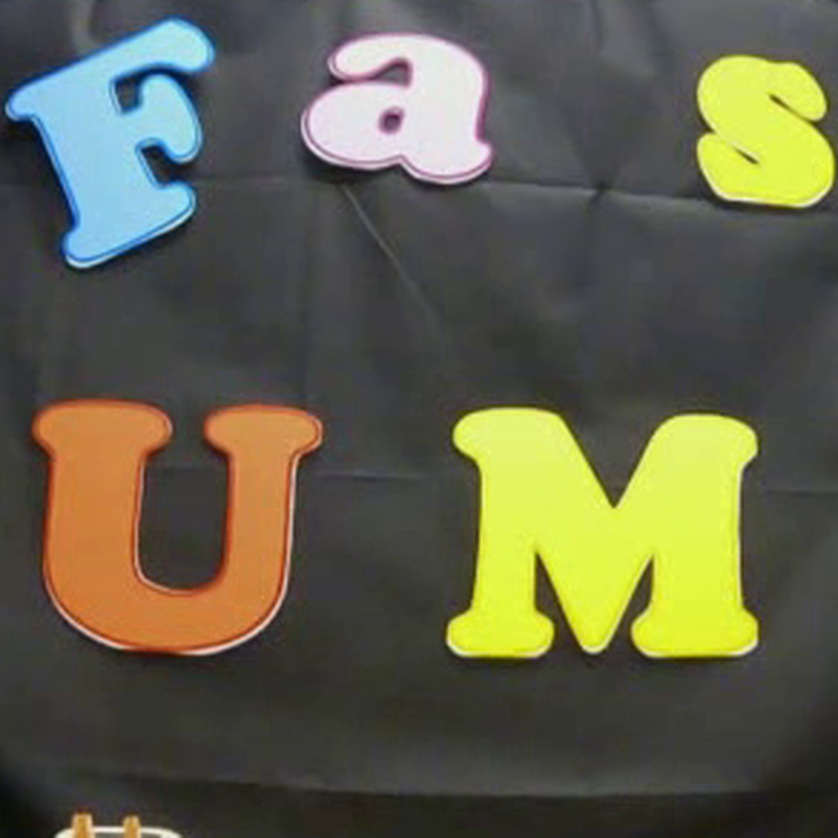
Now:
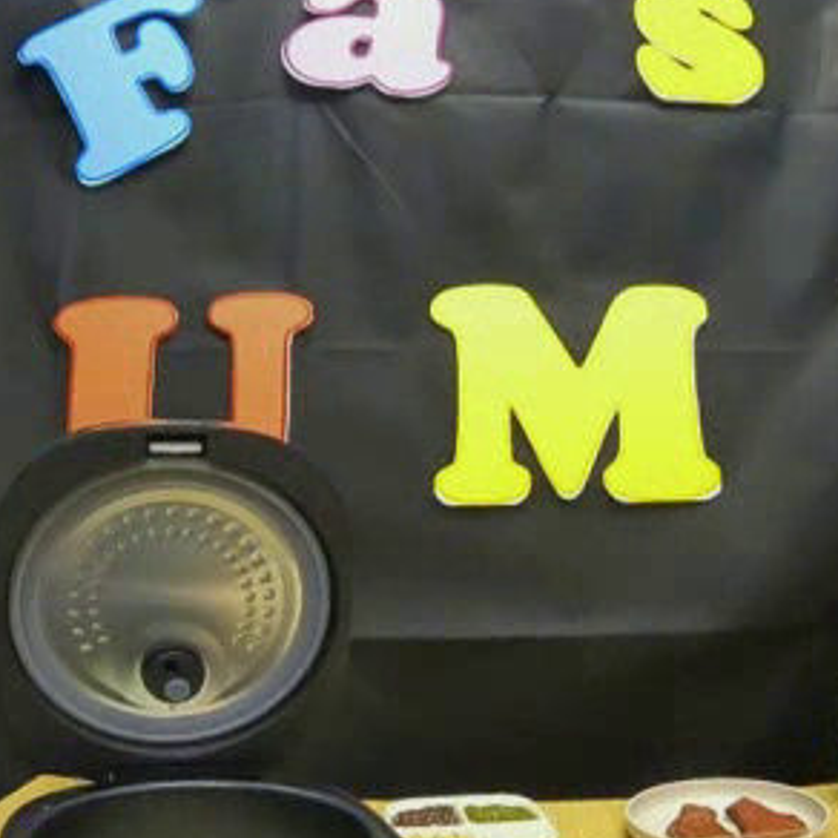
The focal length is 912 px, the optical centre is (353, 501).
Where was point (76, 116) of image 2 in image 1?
[67, 184]
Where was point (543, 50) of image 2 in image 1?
[595, 134]
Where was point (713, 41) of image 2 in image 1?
[781, 132]
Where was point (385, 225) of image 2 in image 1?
[409, 333]
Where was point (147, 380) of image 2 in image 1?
[134, 499]
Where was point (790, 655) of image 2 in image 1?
[811, 815]
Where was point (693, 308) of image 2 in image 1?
[741, 442]
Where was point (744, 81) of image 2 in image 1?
[813, 181]
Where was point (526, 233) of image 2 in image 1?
[564, 349]
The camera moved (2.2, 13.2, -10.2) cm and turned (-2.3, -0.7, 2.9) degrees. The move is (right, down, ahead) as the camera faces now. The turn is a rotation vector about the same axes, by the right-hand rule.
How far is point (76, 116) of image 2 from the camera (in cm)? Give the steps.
In image 1: (67, 184)
Lens distortion: too large to triangulate
Depth ~ 107.3 cm
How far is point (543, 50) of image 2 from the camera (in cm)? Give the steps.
In image 1: (595, 134)
Lens distortion: too large to triangulate
Depth ~ 104.7 cm
